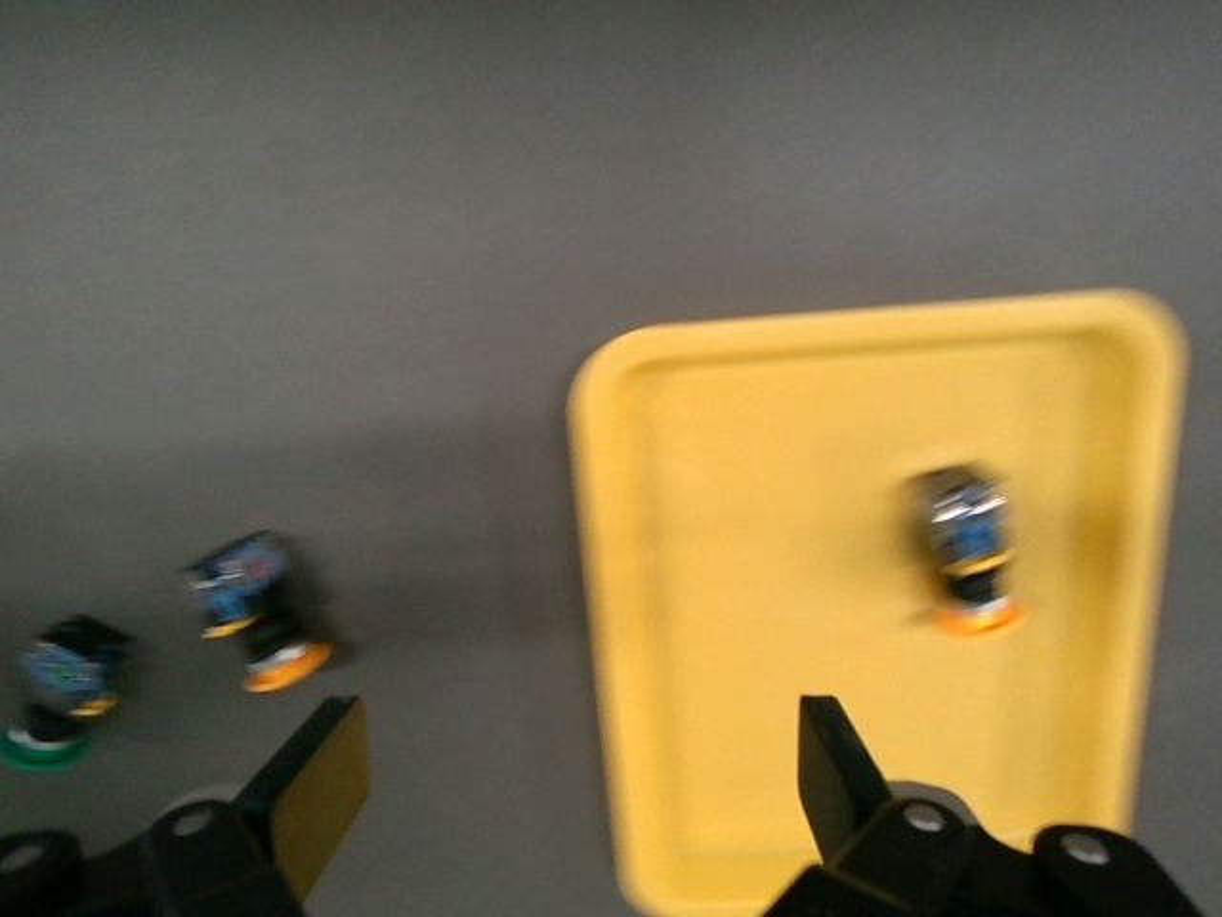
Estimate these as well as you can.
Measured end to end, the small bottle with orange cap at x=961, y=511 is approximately 0.080 meters.
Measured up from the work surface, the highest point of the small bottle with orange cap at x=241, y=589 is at 0.033 meters.
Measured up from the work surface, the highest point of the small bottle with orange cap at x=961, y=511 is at 0.040 meters.
